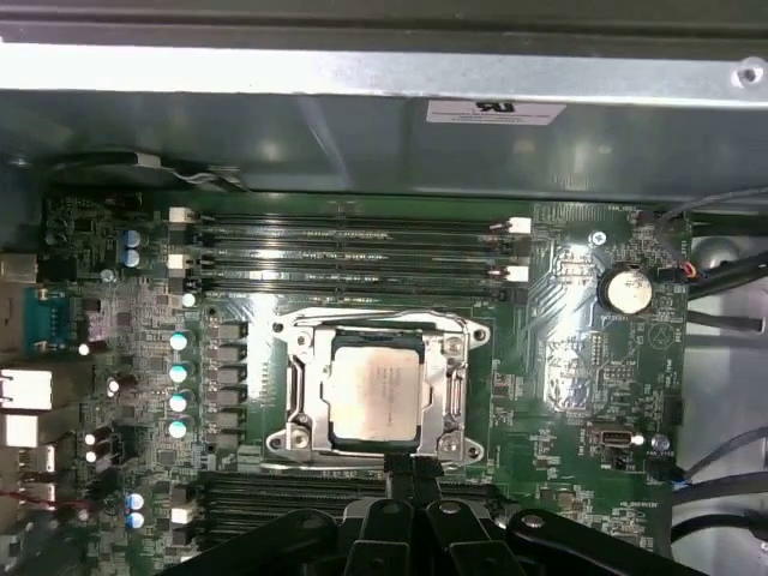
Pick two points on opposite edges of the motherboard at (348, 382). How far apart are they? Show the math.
Physical size ≈ 28.6 cm
Opposite edges: (88, 382), (681, 382)
Size in the image = 681 - 88 = 593 px
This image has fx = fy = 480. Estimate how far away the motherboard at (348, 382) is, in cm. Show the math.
Distance from the camera = focal length · physical size / size in the image = 480 · 28.6 / 593 = 23.2 cm
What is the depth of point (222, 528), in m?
0.227
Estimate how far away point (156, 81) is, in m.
0.073
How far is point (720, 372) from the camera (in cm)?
23.7
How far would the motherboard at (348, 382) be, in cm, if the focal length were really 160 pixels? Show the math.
Distance from the camera = focal length · physical size / size in the image = 160 · 28.6 / 593 = 7.7 cm
